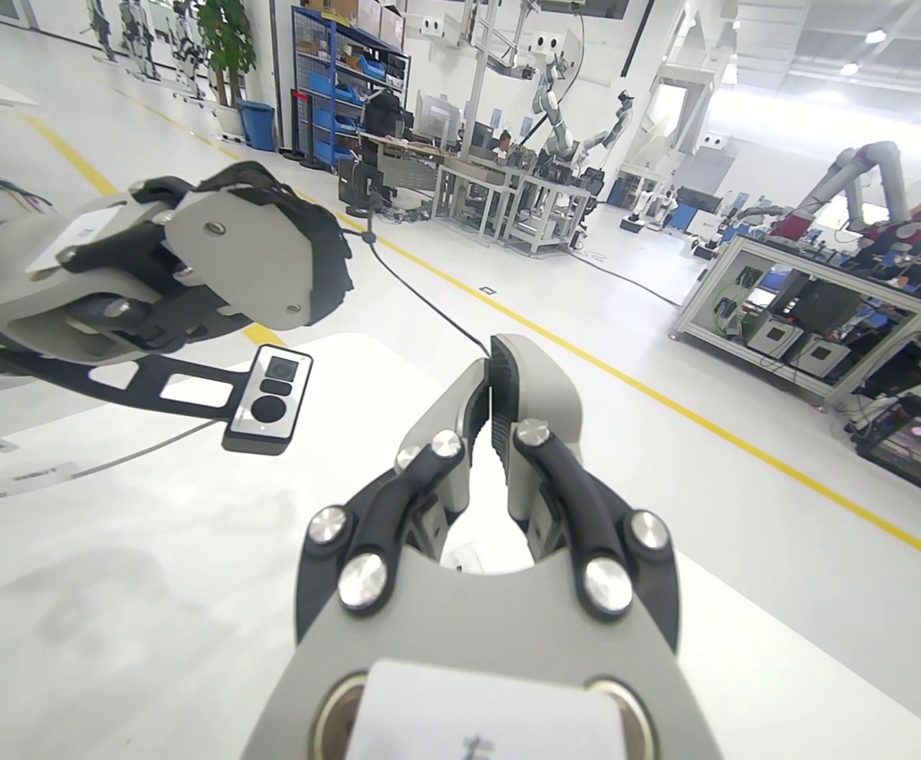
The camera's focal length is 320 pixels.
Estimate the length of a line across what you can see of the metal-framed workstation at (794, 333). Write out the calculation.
True size: about 85.0 cm
Endpoints: (776, 374), (826, 264)
Apparent size = sqrt((826 - 776)^2 + (374 - 264)^2) = 121 px
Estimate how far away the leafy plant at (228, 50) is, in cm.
376.6
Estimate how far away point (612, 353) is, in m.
2.357
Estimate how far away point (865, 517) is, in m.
1.588
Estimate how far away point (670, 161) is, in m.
5.537
